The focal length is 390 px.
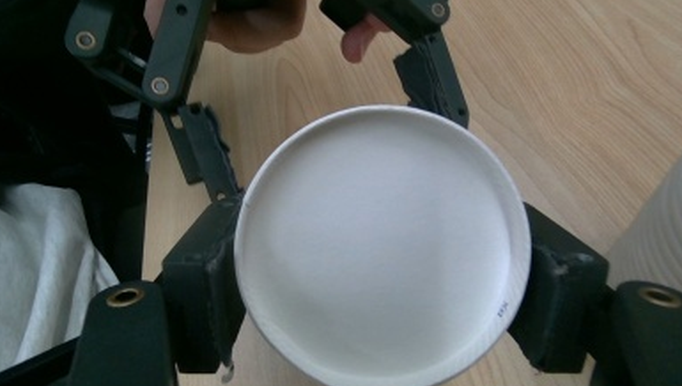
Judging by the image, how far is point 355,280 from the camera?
0.076 m

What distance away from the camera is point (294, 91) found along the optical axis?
303mm

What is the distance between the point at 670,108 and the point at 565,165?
0.064m

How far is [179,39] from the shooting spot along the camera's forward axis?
0.387 feet

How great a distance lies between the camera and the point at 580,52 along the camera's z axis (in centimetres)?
24.6

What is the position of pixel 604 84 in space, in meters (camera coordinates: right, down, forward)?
(0.155, -0.064, 0.229)

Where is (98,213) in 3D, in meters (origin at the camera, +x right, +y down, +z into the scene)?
(-0.200, 0.017, 0.311)

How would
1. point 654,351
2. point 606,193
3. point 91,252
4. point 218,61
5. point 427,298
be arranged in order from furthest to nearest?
point 218,61
point 91,252
point 606,193
point 427,298
point 654,351

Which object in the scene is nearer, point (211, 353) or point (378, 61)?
point (211, 353)

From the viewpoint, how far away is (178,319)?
69 mm

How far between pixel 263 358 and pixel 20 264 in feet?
0.541

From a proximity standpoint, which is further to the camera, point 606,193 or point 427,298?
point 606,193

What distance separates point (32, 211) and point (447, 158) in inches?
12.14

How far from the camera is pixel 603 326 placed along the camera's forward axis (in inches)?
2.65

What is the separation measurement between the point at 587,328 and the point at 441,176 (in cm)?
3.8

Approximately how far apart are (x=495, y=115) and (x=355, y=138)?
0.190 meters

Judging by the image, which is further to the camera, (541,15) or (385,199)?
(541,15)

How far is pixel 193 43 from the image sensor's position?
0.394 ft

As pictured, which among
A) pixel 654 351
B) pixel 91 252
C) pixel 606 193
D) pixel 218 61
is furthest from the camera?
pixel 218 61

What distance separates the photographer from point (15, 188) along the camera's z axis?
0.288 metres

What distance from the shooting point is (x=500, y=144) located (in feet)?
0.742

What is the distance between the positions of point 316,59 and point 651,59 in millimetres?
223

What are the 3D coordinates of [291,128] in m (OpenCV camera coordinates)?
(-0.036, -0.047, 0.281)
